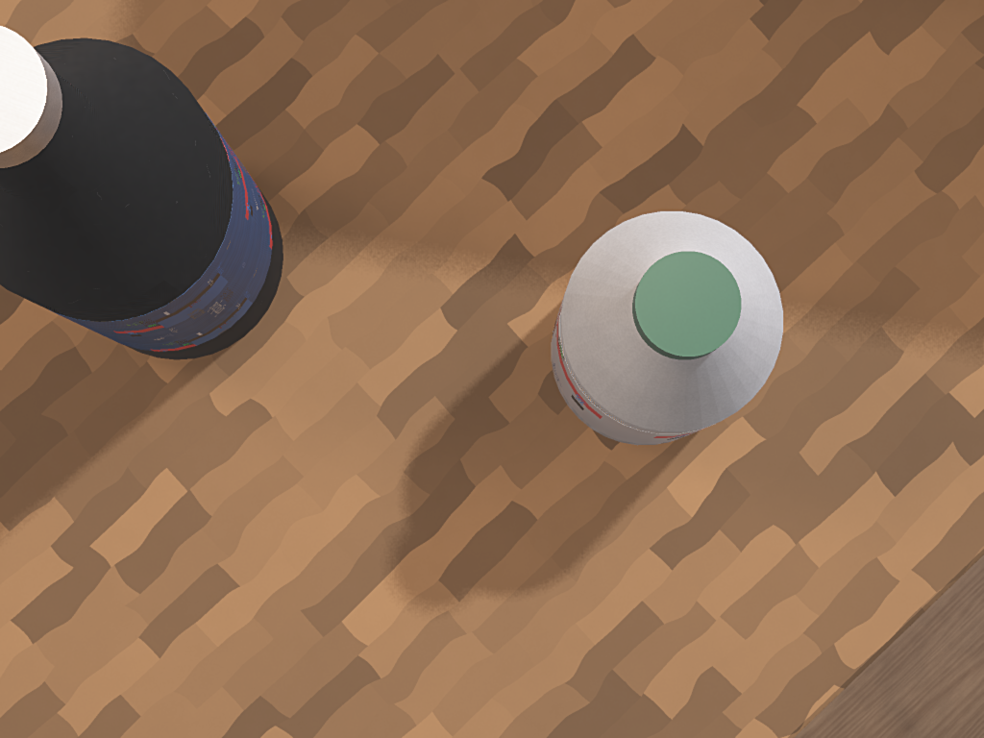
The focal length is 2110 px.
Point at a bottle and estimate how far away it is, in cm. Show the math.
Pixel: (665, 329)
Endpoints: (564, 296), (773, 366)
Size in pixels = sqrt((773 - 564)^2 + (366 - 296)^2) = 220 px
Real size: about 6.7 cm
Distance = focal length * real size / size in pixels = 2110 * 6.7 / 220 = 64.3 cm
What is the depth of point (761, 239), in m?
0.771
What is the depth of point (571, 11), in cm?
77.7
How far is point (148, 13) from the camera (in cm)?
77.7
